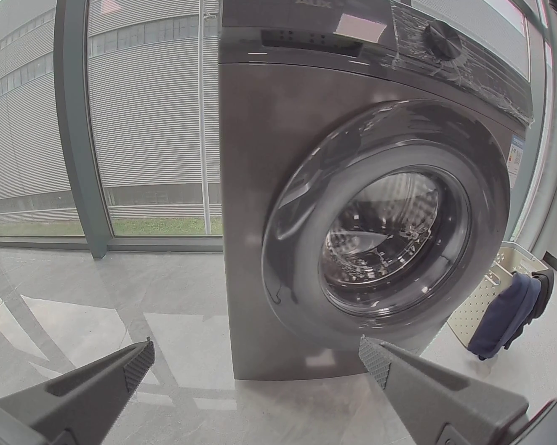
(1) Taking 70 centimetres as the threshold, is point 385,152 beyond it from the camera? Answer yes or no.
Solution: no
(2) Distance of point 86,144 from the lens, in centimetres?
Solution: The range from the camera to point 86,144 is 80.0 centimetres.
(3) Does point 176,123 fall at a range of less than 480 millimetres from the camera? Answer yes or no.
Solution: no
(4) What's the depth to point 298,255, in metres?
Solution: Point 298,255 has a depth from the camera of 0.313 metres.
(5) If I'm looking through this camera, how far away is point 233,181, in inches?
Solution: From the viewpoint of this photo, point 233,181 is 11.3 inches away.
